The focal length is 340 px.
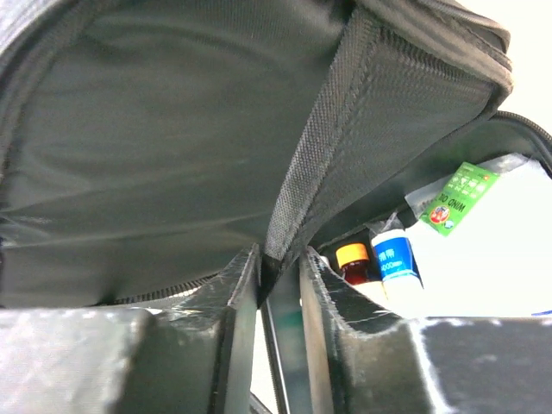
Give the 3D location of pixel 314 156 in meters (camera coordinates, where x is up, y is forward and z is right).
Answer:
(0.018, 0.110, 0.010)

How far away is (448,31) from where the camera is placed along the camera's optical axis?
112 millimetres

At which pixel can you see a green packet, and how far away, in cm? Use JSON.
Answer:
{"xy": [461, 197], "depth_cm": 26.9}

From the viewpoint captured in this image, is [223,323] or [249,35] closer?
[223,323]

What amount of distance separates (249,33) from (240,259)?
7.7cm

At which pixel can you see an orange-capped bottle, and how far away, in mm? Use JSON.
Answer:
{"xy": [354, 257], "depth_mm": 313}

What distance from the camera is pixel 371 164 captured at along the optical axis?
13.5 cm

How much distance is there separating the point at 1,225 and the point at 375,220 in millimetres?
273

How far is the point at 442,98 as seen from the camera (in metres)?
0.132

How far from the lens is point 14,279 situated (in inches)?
6.40

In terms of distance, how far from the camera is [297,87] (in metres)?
0.136

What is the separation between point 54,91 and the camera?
4.21 inches

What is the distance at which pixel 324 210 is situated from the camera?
0.124 m

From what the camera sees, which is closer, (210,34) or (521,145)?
(210,34)

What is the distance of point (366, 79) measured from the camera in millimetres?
103

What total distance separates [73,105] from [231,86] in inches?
2.19

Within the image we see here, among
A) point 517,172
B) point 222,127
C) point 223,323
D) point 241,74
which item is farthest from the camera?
point 517,172

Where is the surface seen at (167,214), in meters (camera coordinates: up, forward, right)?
(-0.001, 0.175, -0.060)

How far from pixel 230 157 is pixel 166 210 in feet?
0.142
